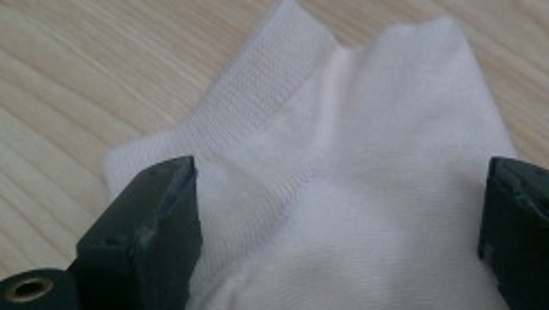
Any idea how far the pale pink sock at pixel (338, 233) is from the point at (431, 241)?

0.7 inches

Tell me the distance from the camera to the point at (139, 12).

6.2 inches

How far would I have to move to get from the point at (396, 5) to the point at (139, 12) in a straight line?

3.2 inches

